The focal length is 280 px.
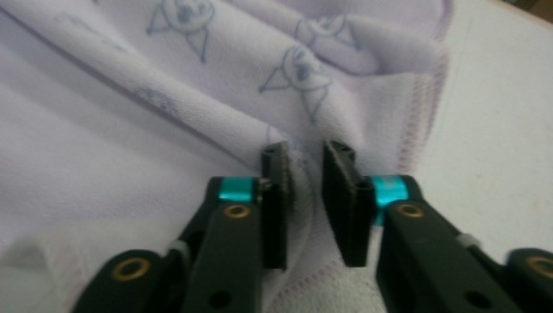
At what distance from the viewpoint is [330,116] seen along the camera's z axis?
105 millimetres

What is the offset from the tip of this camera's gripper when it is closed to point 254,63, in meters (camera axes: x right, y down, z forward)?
(-0.017, -0.047, 0.003)

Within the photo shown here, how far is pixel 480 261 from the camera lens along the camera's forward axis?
0.058 metres

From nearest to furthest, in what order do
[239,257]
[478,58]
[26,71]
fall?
[239,257], [26,71], [478,58]

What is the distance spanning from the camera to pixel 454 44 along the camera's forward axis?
0.188 metres

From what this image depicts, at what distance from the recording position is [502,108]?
163mm

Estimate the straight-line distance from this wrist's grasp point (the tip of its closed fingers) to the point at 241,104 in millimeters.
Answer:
37

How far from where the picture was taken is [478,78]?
17.4 centimetres

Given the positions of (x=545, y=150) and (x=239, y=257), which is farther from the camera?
(x=545, y=150)

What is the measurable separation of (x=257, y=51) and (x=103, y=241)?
0.284 feet

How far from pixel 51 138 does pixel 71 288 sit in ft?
0.167

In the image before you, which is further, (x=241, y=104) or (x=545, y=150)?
(x=545, y=150)

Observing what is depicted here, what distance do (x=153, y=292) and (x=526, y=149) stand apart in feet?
0.614

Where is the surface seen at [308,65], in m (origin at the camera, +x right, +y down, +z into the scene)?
(0.013, -0.036, 0.112)

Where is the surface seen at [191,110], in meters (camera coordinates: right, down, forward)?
(-0.030, -0.017, 0.101)

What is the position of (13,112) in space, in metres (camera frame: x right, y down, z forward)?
(-0.090, -0.015, 0.097)

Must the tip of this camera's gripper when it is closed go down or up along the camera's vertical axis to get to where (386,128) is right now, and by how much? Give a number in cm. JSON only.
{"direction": "up", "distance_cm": 1.9}

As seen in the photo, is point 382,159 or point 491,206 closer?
point 382,159

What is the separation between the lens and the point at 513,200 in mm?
131

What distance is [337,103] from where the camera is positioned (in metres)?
0.106

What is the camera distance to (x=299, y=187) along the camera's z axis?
96 millimetres

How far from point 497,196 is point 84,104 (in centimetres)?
17.8

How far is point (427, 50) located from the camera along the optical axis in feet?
0.409

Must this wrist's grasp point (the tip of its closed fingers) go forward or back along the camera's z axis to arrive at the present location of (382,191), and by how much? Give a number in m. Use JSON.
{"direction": "back", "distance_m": 0.038}

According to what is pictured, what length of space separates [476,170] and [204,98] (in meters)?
0.130

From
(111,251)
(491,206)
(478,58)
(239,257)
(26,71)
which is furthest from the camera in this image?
(478,58)

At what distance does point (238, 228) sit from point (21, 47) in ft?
0.383
